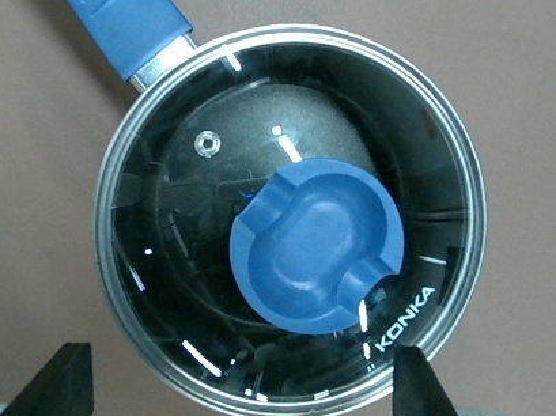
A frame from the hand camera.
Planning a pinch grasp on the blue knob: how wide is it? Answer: Roughly 5.2cm
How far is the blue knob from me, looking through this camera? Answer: Roughly 18.5cm
